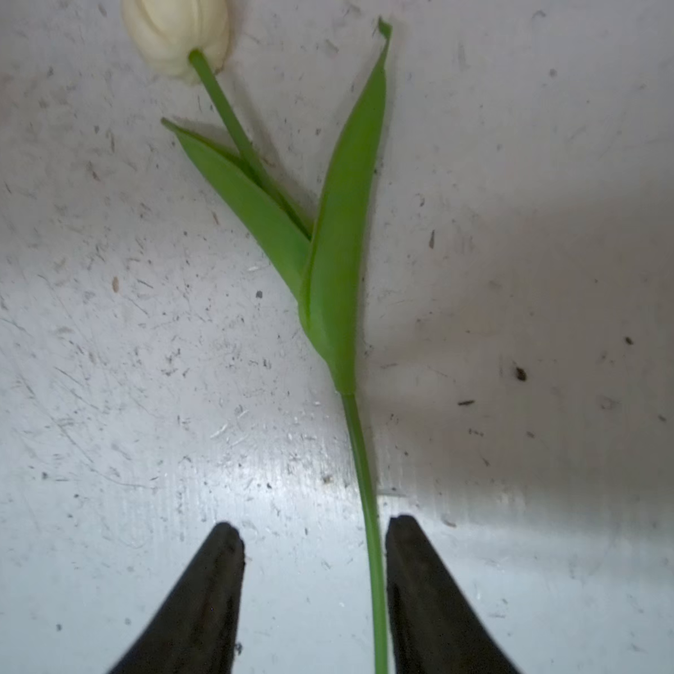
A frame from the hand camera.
In the end effector's frame, what displacement reaches the cream-headed tulip seen at (169, 26)? Measure in centimeters. No need to be exact. Return JSON. Count right and down and forward as positive.

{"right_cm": -5, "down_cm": -12, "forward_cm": 10}

Is the stem seen at (199, 62) leftward or rightward of the gripper? Return JSON.

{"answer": "left"}

vertical offset, wrist-cam image, gripper line to the stem seen at (199, 62)
Measure in centimeters. No need to be exact. Return JSON. Count down as positive.

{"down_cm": -11}

Teleop check — nudging the hand 20 cm forward, would it still be short of the stem seen at (199, 62)? Return JSON.

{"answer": false}

